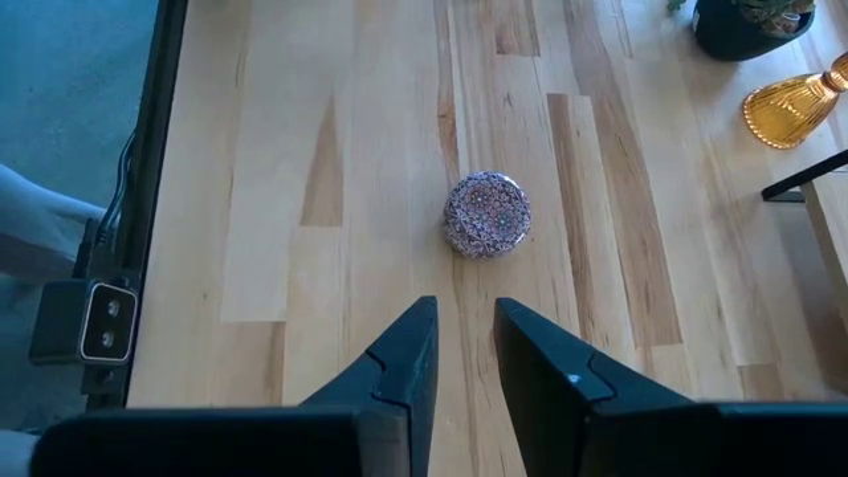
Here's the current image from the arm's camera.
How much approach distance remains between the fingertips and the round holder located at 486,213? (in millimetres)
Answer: 199
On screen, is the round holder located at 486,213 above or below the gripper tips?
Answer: above
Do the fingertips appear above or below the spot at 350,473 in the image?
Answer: above
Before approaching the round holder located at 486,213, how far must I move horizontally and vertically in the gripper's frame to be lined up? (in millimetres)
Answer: 28 right, then 35 down
